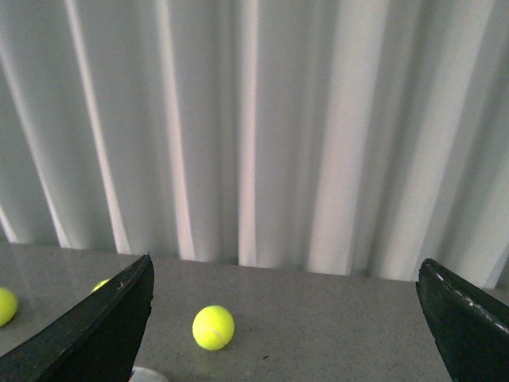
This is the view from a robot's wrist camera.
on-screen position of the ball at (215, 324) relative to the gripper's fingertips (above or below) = below
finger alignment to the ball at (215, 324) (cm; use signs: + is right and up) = -7.1, -35.6
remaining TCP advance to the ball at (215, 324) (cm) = 25.2
